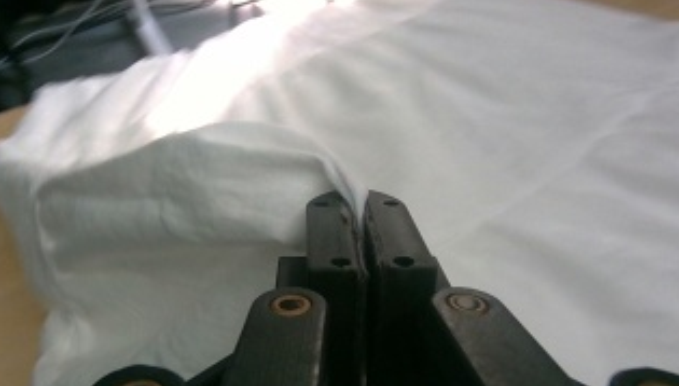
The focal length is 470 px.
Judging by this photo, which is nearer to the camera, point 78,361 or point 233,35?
point 78,361

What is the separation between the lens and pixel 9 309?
285mm

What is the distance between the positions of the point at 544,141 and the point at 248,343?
367mm

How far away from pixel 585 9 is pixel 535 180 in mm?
284

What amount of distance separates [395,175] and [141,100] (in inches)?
9.32

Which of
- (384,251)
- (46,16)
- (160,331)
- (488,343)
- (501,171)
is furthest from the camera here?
(46,16)

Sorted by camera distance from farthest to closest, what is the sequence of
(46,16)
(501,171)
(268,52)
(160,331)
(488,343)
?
(46,16) > (268,52) > (501,171) > (160,331) > (488,343)

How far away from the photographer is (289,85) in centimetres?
43.6

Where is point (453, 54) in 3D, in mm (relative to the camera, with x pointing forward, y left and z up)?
(468, -109, 133)

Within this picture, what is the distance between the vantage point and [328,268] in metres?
0.08

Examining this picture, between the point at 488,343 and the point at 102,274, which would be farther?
the point at 102,274

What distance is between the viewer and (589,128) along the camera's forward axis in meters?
0.39

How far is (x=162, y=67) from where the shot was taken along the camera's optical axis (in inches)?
17.78

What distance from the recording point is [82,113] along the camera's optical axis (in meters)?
0.39

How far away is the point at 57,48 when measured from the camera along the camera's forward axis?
1.77m

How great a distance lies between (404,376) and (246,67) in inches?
16.47

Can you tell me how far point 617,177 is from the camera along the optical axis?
35.1 centimetres

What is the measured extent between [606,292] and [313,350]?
27.8 centimetres

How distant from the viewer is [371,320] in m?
0.08

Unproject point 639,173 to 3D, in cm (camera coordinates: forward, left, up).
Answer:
(35.4, -21.7, 1.4)

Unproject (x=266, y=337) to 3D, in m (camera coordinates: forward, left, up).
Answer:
(0.064, 0.010, -0.020)

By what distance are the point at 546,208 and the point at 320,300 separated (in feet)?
0.98

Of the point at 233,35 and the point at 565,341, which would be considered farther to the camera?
the point at 233,35
